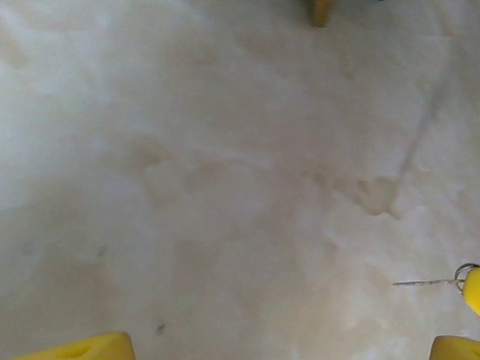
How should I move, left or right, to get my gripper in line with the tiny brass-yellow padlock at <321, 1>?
right

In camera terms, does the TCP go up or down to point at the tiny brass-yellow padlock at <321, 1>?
up

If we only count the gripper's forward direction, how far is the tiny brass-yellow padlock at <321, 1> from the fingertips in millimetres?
177

